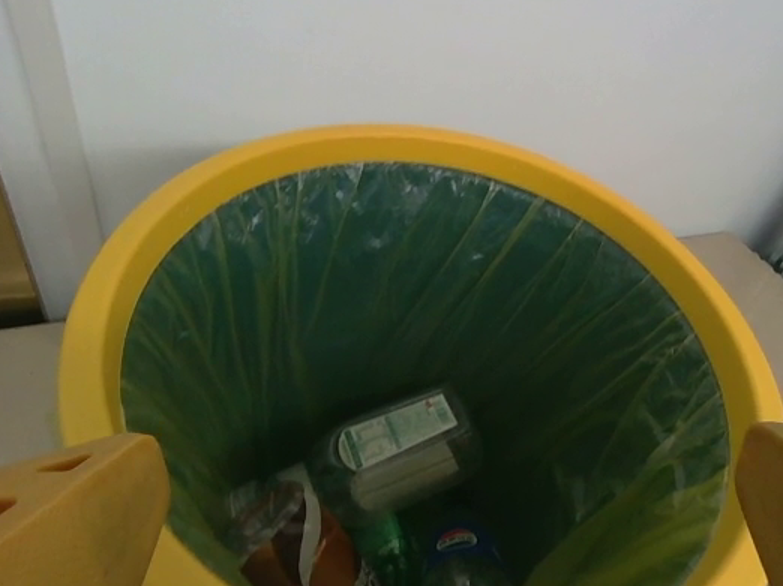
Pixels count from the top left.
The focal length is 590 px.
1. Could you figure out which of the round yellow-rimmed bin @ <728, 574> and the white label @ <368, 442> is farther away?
white label
